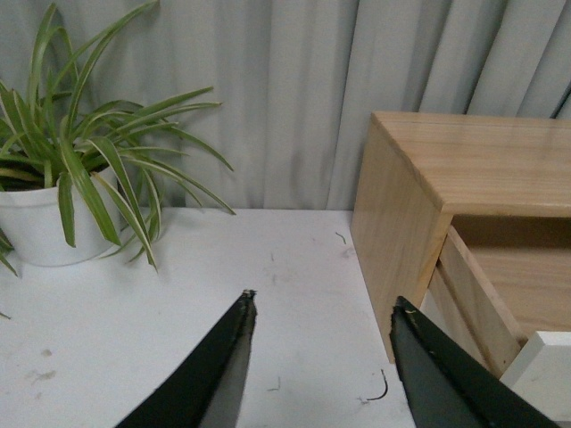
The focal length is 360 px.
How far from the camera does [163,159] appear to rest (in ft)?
1.91

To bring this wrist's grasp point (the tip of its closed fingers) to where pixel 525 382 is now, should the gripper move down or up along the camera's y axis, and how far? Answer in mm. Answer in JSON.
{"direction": "down", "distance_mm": 72}

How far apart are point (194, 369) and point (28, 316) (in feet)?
1.54

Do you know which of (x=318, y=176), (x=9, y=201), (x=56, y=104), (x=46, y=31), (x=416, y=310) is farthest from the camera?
(x=318, y=176)

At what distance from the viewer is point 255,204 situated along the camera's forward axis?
65.9 centimetres

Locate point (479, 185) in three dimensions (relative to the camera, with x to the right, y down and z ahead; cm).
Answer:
(17.2, -3.0, 31.4)

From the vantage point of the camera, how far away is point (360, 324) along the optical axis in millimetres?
441

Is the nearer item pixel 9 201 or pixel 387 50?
pixel 9 201

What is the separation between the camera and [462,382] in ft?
0.22

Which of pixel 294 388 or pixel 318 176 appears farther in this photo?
pixel 318 176

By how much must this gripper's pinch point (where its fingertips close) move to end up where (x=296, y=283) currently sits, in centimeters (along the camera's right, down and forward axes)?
(0.6, 6.8, 40.0)

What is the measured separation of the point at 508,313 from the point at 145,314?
1.263 feet

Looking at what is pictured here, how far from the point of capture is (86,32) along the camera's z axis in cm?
47.3

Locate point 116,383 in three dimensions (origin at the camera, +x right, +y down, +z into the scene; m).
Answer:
(-0.172, 0.168, 0.359)

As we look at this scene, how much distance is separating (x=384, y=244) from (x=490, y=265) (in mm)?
111

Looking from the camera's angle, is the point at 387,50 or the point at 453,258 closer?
the point at 453,258

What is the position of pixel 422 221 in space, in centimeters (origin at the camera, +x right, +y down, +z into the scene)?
(12.3, 0.2, 31.9)

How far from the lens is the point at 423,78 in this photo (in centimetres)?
53.0

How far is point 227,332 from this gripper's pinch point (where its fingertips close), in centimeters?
3.1

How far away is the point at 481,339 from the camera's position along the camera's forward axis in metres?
0.24

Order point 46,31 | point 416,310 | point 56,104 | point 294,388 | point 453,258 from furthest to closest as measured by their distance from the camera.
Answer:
point 56,104 > point 46,31 > point 294,388 > point 453,258 > point 416,310

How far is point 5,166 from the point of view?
1.429 feet

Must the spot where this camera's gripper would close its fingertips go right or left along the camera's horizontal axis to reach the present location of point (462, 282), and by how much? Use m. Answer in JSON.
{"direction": "right", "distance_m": 0.128}

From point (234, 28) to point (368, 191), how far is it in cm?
29.3

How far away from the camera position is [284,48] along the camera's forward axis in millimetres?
496

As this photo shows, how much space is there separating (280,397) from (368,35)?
1.515 ft

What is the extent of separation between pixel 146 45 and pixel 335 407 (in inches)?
20.39
